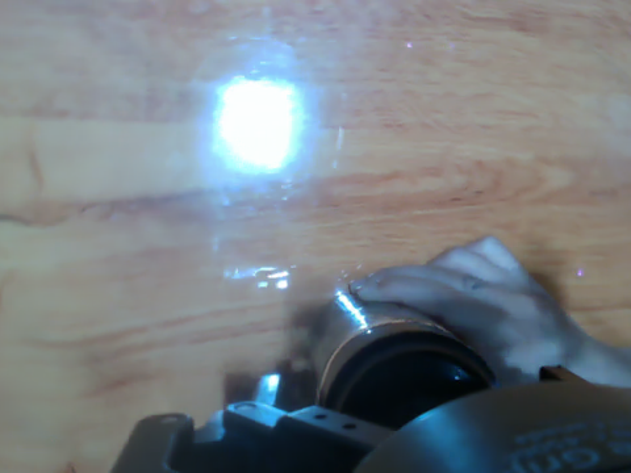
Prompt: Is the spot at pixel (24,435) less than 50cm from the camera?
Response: Yes

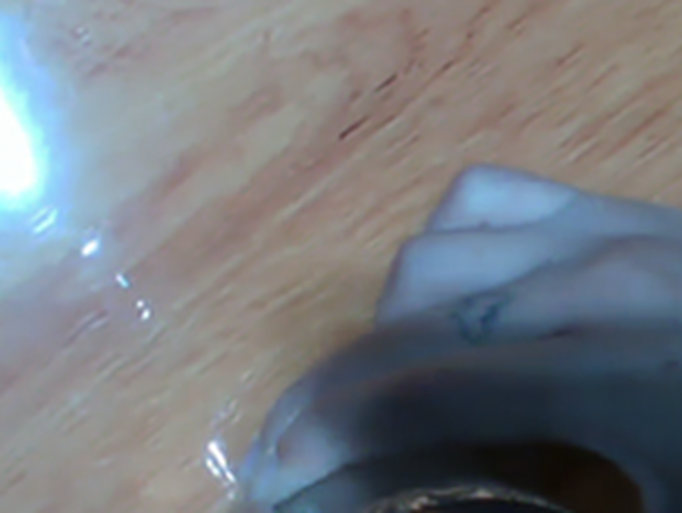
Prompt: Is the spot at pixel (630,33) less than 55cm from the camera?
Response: Yes

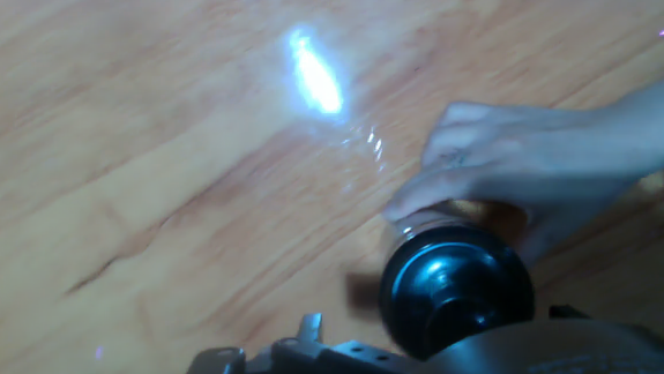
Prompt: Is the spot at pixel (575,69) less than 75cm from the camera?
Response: Yes

